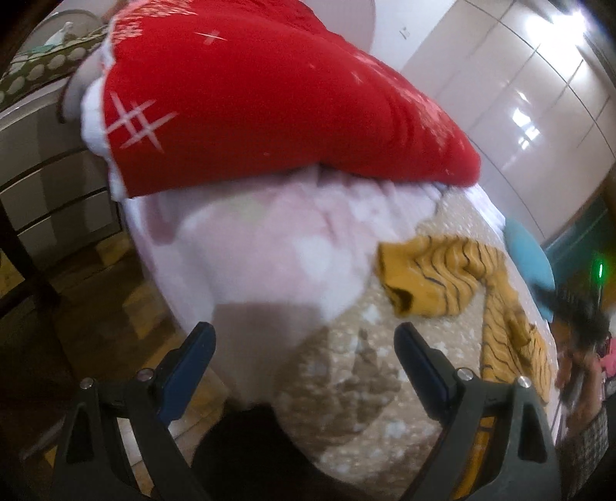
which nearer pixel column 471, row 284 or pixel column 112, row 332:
pixel column 471, row 284
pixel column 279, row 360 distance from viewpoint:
6.0 inches
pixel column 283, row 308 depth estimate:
6.1 inches
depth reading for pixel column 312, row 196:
8.6 inches
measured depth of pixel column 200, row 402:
18.7 inches
